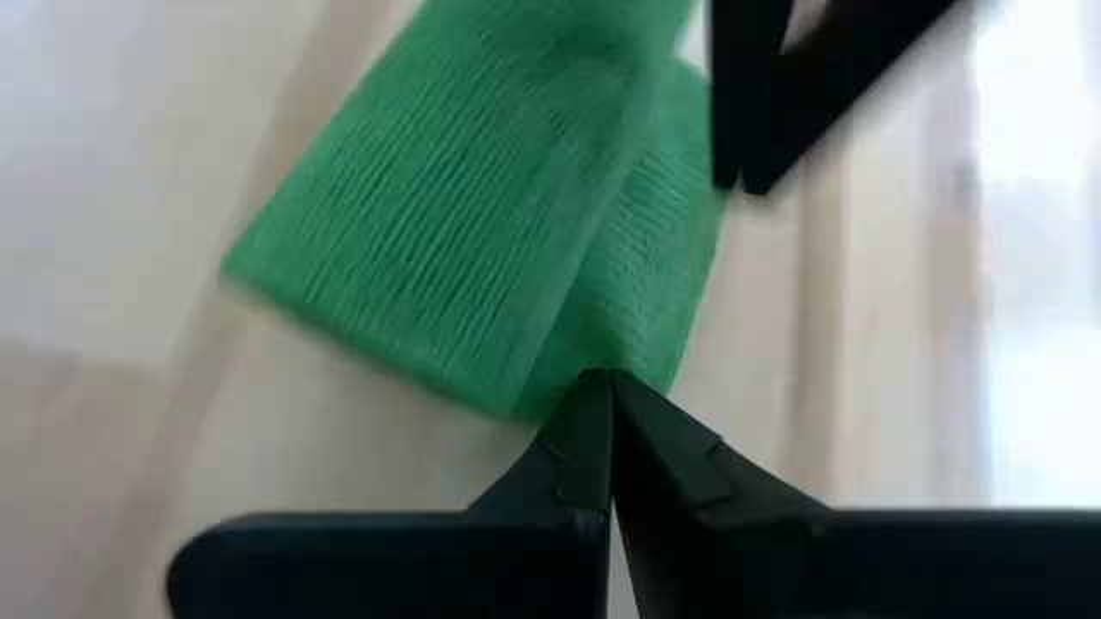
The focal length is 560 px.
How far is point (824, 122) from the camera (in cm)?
7.7
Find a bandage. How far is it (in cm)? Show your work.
Position in the image: (482, 224)
Edges: (353, 90), (709, 268)
Size in pixels = √((709 - 353)² + (268 - 90)²) = 398 px
Real size ≈ 8.2 cm
Distance from the camera = focal length × real size / size in pixels = 560 × 8.2 / 398 = 11.5 cm
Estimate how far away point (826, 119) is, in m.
0.076
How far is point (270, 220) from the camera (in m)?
0.102
